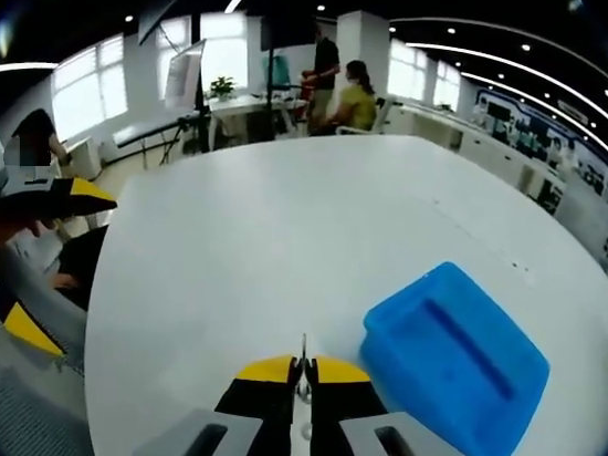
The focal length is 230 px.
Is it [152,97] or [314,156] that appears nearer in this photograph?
[314,156]

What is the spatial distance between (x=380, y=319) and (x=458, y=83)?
7.099 metres

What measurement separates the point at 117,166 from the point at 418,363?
449.9 centimetres

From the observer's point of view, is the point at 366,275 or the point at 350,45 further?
the point at 350,45

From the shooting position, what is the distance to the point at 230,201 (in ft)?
1.239

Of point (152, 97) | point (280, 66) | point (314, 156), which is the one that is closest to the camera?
point (314, 156)

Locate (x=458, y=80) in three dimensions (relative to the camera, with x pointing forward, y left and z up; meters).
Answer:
(4.307, -4.120, 4.050)

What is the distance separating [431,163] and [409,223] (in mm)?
413

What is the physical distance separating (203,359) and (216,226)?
0.198 meters

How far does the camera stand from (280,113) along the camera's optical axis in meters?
2.154

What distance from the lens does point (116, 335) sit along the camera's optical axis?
0.540 ft

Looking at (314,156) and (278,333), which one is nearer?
(278,333)

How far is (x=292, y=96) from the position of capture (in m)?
2.137

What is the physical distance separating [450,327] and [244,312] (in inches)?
8.26

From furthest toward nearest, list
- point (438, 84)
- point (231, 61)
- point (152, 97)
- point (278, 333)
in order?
point (438, 84) → point (231, 61) → point (152, 97) → point (278, 333)

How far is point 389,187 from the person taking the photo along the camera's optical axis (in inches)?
17.70

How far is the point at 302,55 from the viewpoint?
3594 mm

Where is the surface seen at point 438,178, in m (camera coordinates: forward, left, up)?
(0.526, -0.347, 0.132)

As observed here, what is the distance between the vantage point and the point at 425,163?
622 millimetres

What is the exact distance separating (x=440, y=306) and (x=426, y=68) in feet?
20.941

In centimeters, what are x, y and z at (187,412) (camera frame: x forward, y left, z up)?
(12.3, 9.2, -14.3)

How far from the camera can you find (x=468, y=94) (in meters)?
4.473

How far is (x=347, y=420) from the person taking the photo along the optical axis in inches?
1.93
